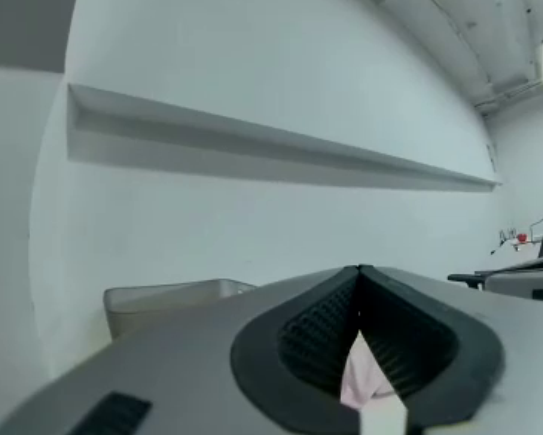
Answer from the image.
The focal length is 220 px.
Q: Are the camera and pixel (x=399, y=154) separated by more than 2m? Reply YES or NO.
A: NO
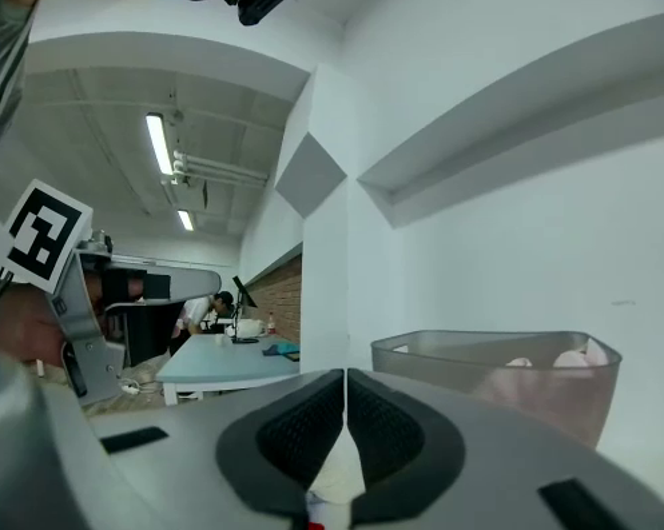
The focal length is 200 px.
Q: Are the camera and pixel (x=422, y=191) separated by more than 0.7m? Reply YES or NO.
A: NO
